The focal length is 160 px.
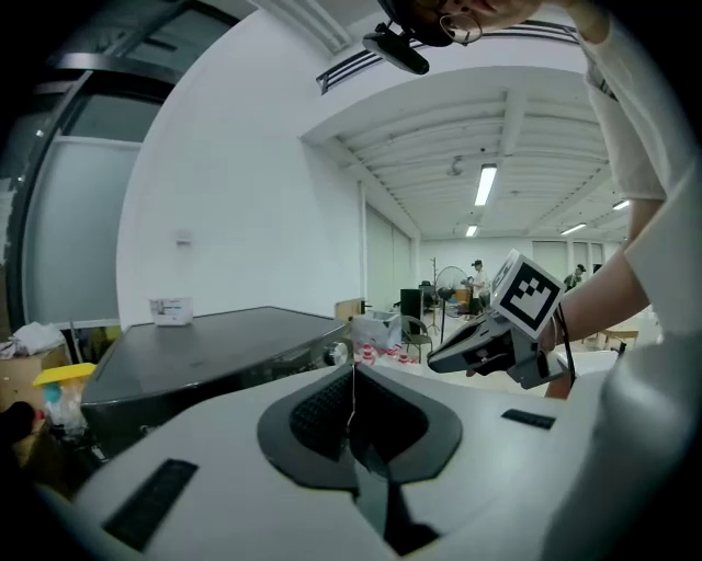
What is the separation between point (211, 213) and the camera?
2.676 ft

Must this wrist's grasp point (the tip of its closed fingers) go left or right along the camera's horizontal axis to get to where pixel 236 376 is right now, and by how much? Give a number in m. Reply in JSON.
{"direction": "left", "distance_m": 0.186}

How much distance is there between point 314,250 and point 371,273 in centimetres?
146.7

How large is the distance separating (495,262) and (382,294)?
3876 mm

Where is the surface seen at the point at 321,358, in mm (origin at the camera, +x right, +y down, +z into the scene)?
(-67, 182, 371)

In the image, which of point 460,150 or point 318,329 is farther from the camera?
point 460,150

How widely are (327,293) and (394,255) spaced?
2606 millimetres

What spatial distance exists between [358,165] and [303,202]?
4.059 feet

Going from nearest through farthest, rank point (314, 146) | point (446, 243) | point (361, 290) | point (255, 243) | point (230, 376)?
point (230, 376) → point (255, 243) → point (314, 146) → point (361, 290) → point (446, 243)

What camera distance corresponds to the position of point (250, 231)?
1057mm

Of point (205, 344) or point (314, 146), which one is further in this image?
point (314, 146)

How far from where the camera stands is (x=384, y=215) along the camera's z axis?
3.356 metres

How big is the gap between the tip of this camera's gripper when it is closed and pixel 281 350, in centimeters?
25.1

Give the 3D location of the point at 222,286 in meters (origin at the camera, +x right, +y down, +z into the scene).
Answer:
(-0.824, 0.022, 0.910)

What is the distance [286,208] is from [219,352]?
1323 millimetres

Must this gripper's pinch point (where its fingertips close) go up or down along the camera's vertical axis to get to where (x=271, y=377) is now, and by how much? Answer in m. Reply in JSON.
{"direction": "down", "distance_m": 0.118}

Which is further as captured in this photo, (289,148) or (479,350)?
(289,148)

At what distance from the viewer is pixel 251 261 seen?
1077 mm

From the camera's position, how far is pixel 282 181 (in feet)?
4.050

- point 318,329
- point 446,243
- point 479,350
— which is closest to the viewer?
point 479,350

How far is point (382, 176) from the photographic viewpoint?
244.2 centimetres

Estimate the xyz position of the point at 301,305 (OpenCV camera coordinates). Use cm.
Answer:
(-44.6, 20.3, 146.4)

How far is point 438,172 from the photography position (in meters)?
2.137

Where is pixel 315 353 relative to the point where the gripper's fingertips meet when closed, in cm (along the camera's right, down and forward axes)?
(-8.7, 10.7, 24.5)

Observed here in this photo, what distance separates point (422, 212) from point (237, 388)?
4.375 meters

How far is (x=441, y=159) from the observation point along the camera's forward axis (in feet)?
6.006

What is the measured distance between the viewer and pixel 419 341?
2.324 metres
